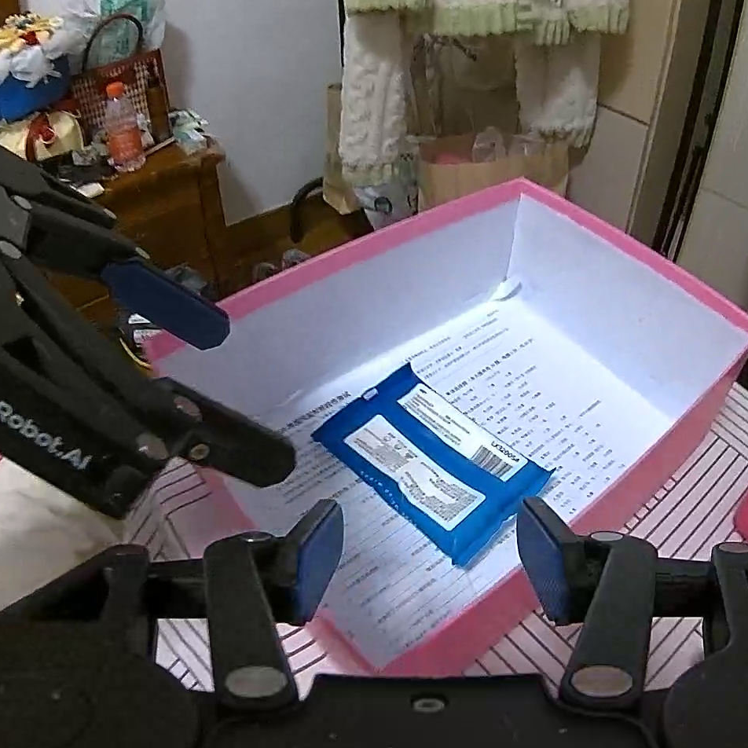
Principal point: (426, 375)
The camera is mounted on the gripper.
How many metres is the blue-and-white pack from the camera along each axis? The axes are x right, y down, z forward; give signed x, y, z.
(0.007, 0.051, 0.339)
